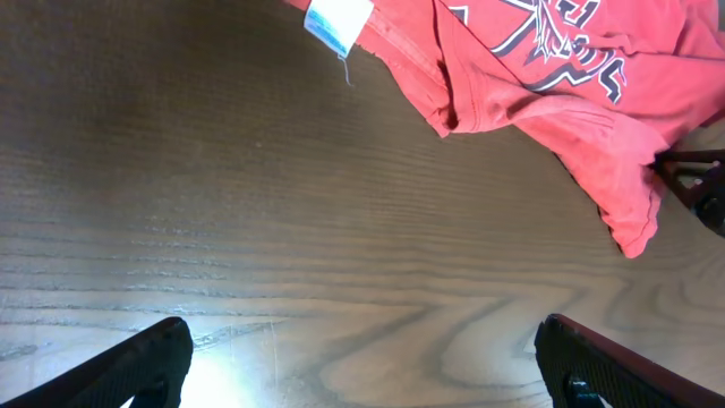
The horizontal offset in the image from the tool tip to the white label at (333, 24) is 19 mm to the left.
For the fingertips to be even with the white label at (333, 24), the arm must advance 170 mm.
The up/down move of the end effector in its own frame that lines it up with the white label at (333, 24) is 72 mm up.
